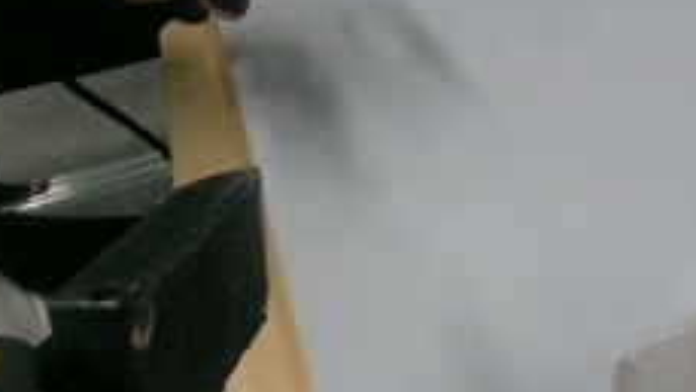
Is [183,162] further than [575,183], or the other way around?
[183,162]

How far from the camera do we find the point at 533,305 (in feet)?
0.935

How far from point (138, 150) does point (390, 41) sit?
1182 mm

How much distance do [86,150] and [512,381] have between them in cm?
148.9

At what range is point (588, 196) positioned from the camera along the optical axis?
323mm

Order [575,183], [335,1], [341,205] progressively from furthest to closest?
1. [335,1]
2. [341,205]
3. [575,183]

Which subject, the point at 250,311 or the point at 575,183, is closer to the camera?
the point at 250,311

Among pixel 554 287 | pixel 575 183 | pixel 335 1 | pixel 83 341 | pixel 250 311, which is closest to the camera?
pixel 83 341

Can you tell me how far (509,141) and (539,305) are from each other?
0.115m

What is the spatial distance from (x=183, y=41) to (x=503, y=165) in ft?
1.071

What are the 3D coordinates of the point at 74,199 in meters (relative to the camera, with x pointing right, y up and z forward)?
(-0.548, -0.005, 1.446)

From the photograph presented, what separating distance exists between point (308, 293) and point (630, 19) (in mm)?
292

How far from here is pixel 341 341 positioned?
0.295 m

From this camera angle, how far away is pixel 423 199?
1.143 feet

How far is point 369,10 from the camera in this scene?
0.509 m

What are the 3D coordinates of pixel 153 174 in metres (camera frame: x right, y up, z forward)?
(-0.398, 0.046, 1.458)

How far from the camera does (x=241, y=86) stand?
0.463m

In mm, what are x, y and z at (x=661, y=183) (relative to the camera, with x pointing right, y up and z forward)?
(159, 6, 317)

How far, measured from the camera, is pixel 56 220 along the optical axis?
0.430 meters

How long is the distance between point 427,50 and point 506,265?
0.659 ft

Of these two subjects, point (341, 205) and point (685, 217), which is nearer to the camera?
point (685, 217)

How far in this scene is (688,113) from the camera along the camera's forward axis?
1.146ft

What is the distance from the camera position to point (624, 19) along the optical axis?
0.431 meters
